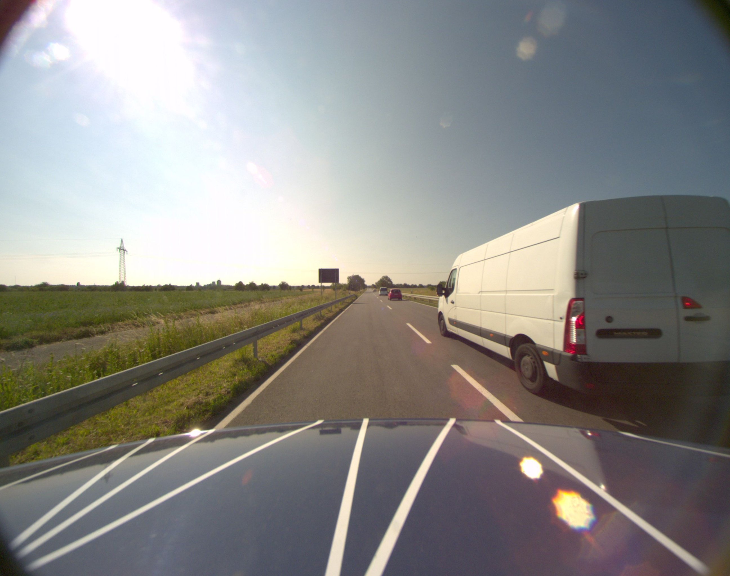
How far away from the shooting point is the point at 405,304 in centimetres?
2527

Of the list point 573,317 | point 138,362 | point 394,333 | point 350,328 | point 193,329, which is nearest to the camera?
point 573,317

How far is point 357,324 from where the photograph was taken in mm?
11887

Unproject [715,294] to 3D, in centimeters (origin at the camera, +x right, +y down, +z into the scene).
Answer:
(216, 2, 159)

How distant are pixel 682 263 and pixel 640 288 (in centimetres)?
32

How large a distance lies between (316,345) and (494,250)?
5.45m

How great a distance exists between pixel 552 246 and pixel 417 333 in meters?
6.51

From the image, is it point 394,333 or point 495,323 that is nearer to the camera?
point 495,323

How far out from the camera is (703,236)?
1712 millimetres

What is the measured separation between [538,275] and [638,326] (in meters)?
1.39

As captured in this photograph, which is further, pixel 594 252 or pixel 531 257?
pixel 531 257

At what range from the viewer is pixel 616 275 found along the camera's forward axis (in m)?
2.29

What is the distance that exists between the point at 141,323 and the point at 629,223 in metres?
14.7

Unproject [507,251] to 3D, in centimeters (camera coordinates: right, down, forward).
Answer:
(232, -65, 422)

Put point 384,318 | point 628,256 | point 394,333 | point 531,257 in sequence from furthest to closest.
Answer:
point 384,318
point 394,333
point 531,257
point 628,256

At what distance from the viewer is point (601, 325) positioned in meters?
2.36

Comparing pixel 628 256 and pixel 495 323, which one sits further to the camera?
pixel 495 323

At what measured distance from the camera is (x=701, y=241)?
5.61 feet

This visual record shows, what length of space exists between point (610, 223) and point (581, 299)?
76cm

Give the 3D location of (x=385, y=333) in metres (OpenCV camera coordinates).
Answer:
(0.71, 1.56, 9.44)

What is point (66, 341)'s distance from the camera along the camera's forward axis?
26.7ft

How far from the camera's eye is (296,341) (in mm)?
8296

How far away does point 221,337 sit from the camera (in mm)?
8057
